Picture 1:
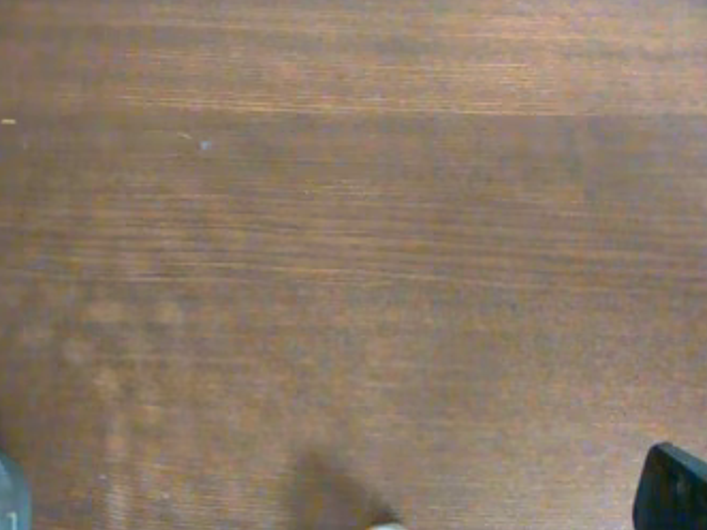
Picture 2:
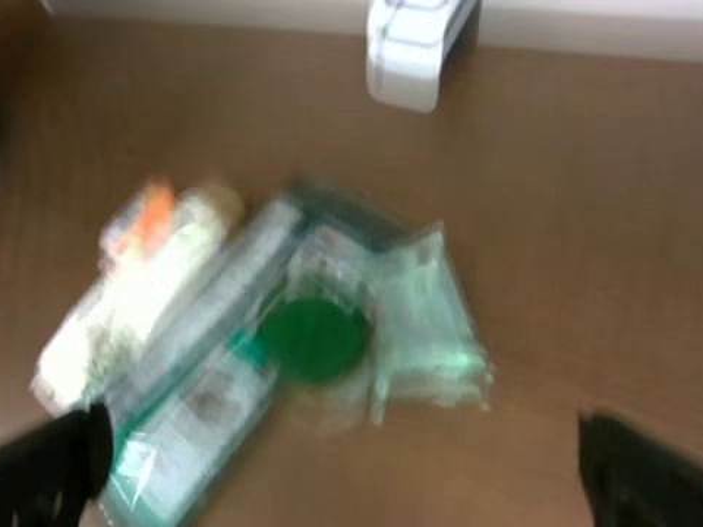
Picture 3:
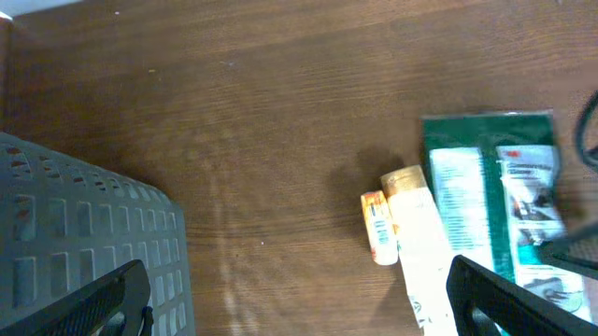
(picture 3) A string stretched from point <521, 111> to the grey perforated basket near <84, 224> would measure 46.2 cm.
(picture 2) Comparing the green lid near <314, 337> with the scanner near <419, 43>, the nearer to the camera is the green lid.
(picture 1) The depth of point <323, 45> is 42.6 cm.
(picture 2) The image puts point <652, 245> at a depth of 36.1 cm.
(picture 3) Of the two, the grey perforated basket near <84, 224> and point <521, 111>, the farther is point <521, 111>.
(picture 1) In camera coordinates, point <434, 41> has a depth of 42.7 cm.
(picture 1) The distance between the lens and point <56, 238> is 40.1 cm.
